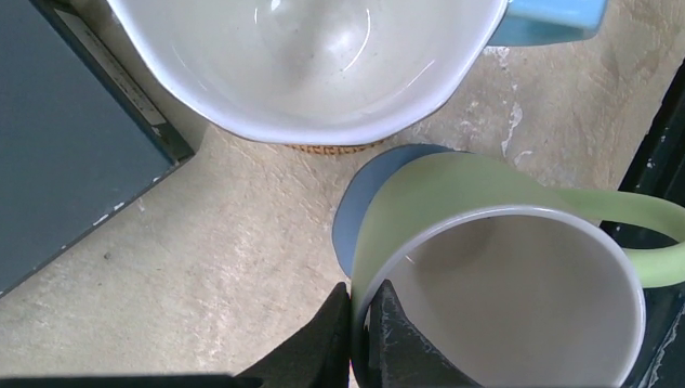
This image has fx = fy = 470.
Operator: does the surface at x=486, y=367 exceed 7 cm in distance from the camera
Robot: Yes.
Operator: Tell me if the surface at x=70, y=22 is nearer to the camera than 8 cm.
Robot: No.
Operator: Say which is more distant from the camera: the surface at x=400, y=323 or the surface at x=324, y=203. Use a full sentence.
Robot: Measured from the camera, the farther of the surface at x=400, y=323 and the surface at x=324, y=203 is the surface at x=324, y=203.
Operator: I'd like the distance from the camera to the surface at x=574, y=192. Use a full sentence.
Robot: The distance from the camera to the surface at x=574, y=192 comes out to 16.2 cm.
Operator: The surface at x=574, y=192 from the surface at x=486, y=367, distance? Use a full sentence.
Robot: Between the surface at x=574, y=192 and the surface at x=486, y=367, the distance is 7.1 cm.
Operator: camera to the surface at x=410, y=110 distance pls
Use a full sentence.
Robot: The surface at x=410, y=110 lies at roughly 9.8 cm from the camera.
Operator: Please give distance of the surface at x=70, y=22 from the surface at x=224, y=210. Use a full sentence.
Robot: The real-world distance between the surface at x=70, y=22 and the surface at x=224, y=210 is approximately 9.2 cm.
